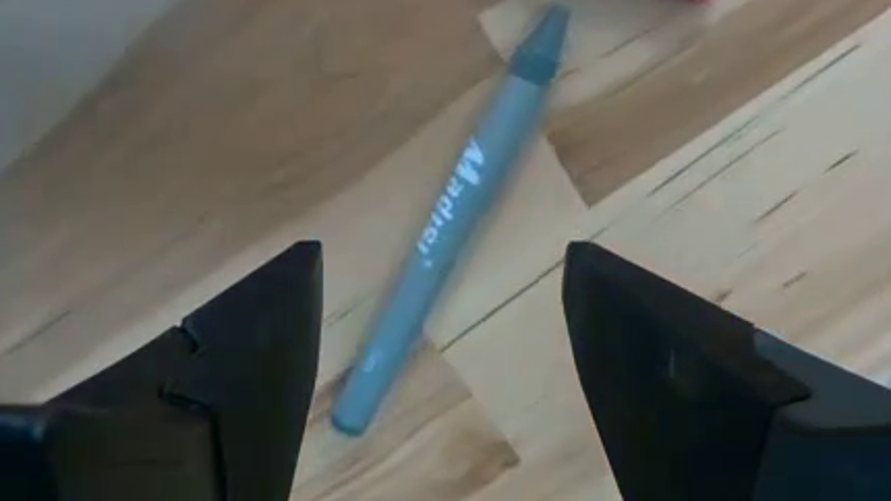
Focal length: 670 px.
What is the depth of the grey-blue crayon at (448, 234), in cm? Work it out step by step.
Actual span ~ 9.1 cm
Edges: (344, 431), (568, 11)
Apparent span = sqrt((568 - 344)**2 + (431 - 11)**2) = 476 px
Depth = focal length * actual span / apparent span = 670 * 9.1 / 476 = 12.8 cm
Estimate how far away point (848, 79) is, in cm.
13.3
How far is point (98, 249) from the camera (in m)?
0.12
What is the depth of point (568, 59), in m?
0.12
